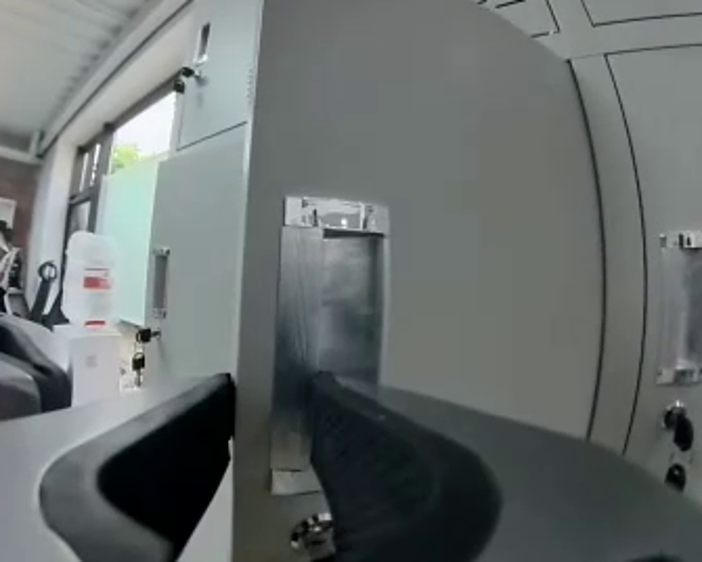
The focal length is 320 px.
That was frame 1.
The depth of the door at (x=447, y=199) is 0.122 m.
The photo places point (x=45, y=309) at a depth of 1.777 m.
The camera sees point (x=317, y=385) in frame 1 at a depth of 0.100 m.
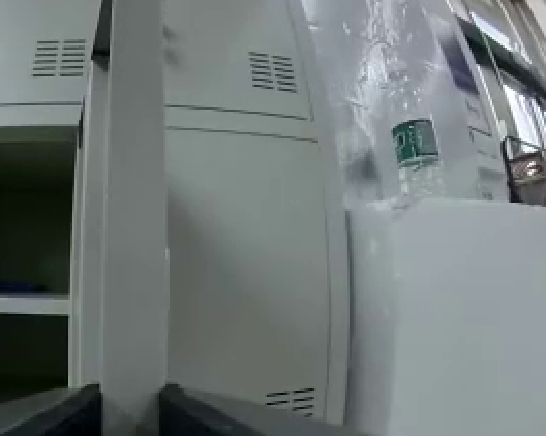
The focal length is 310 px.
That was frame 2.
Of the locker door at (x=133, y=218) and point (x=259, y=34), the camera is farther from point (x=259, y=34).
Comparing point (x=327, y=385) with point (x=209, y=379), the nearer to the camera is point (x=209, y=379).
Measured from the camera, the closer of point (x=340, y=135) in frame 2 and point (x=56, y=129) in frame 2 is point (x=56, y=129) in frame 2.
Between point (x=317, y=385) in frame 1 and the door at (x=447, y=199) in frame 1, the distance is 0.082 m.
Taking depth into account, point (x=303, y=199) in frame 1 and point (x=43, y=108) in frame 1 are 4.252 m apart.
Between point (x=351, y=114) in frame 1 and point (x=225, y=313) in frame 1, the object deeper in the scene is point (x=225, y=313) in frame 1.
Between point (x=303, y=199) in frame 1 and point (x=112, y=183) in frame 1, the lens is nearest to point (x=303, y=199) in frame 1.
